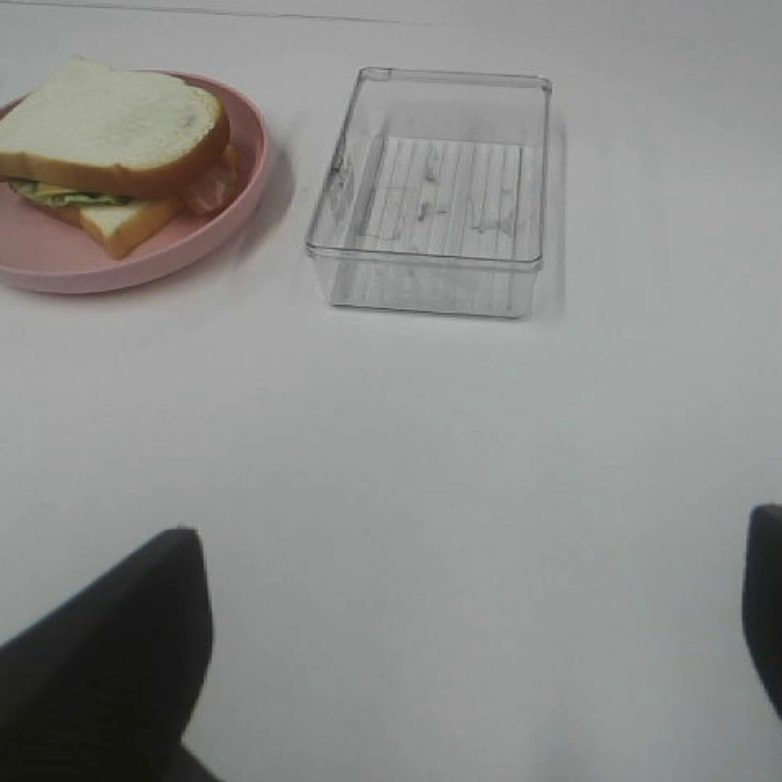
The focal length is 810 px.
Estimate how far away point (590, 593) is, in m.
0.366
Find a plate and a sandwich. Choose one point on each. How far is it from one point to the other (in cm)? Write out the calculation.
Plate: at (20, 245), depth ~ 50.5 cm
Sandwich: at (114, 150), depth ~ 48.7 cm
Difference across the image ~ 8.5 cm
Depth difference = 50.5 - 48.7 = 1.8 cm
Total distance = sqrt(difference across the image**2 + depth difference**2) = sqrt(8.5**2 + 1.8**2) = 8.7 cm
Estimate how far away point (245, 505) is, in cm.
39.5
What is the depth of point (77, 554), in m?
0.379
